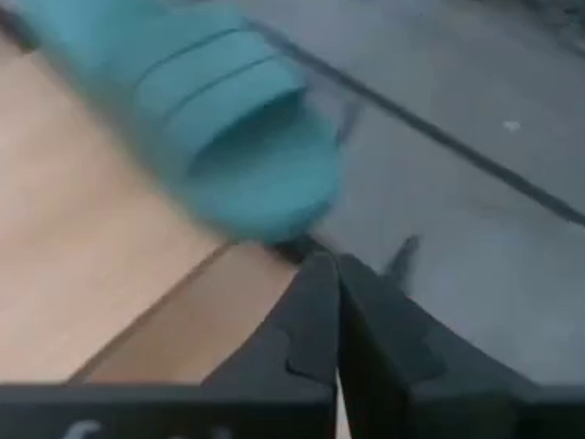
The estimated distance from pixel 120,331 to the teal slide at 197,96 is 12.1 cm.
The teal slide at 197,96 is at a depth of 26.2 cm.
The estimated distance from pixel 226,175 to pixel 92,256 is 7.9 cm.
Of pixel 120,331 and pixel 245,132, the one farther from the camera is pixel 245,132.
The depth of pixel 127,93 is 26.7 cm.
